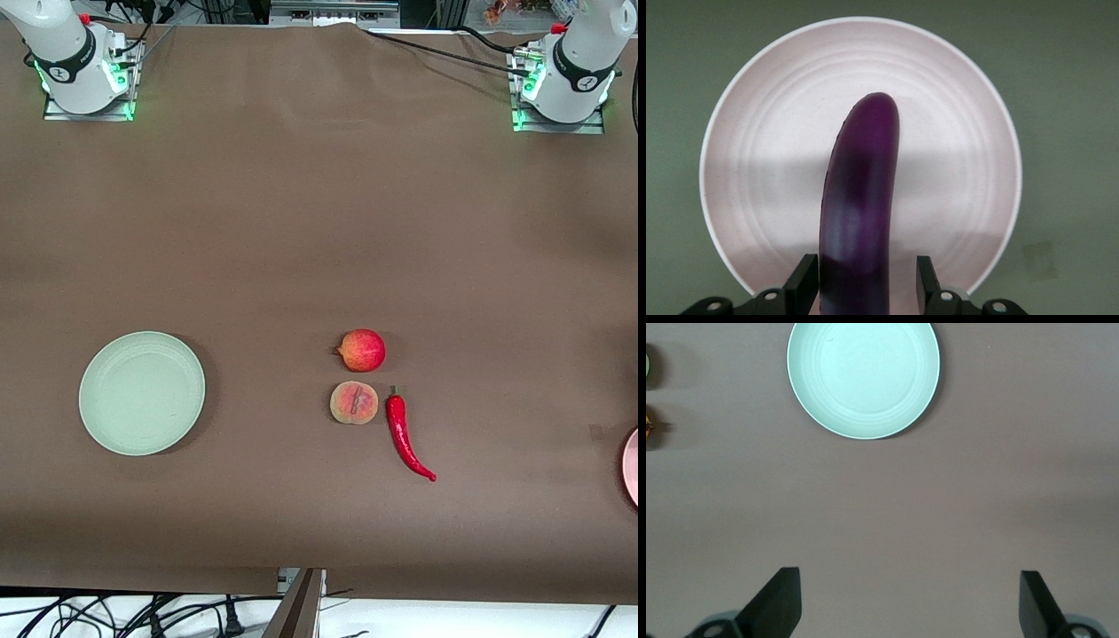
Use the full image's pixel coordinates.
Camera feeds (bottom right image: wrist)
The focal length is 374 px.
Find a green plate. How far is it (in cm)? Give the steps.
Location: (864, 360)
Edge pixels: (786, 360), (940, 360)
Size in pixels = 940 − 786 = 154 px
Real size ≈ 23.1 cm
Distance = focal length × real size / size in pixels = 374 × 23.1 / 154 = 56.1 cm
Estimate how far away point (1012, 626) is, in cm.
62.8
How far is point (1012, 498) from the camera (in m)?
0.590
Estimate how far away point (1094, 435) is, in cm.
56.6
